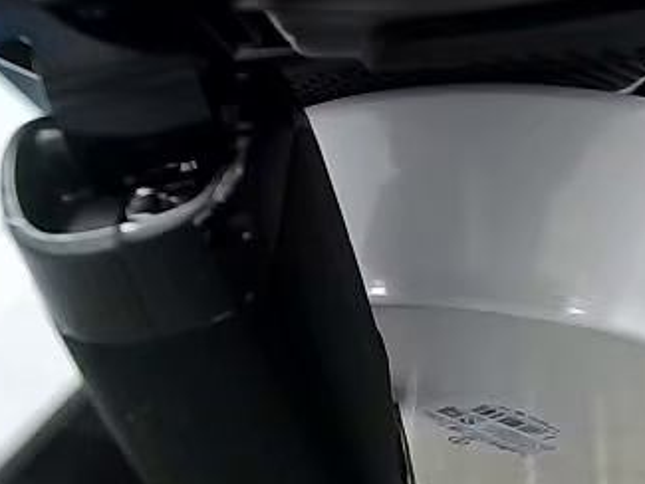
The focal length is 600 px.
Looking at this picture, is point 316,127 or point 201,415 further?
point 316,127

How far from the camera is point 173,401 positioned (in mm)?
68

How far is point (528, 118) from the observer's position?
0.300 feet

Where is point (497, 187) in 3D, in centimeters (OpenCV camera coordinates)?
(2.8, -0.9, 9.3)

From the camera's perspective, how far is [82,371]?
7.0 cm

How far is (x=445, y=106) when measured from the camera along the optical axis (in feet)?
0.307

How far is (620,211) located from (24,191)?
0.081 metres

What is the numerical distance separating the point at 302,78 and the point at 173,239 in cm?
3.1

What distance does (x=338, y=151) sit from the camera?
9.9 centimetres

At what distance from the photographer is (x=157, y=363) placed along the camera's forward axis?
0.215 feet

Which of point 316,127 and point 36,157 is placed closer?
point 36,157

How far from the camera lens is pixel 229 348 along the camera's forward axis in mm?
65

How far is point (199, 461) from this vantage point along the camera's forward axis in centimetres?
7.3

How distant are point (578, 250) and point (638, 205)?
0.012 meters

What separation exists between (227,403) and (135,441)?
1.3cm

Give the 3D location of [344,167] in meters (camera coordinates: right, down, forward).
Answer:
(0.004, -0.012, 0.099)

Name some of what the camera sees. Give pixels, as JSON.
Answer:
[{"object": "bowl", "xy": [626, 314]}]
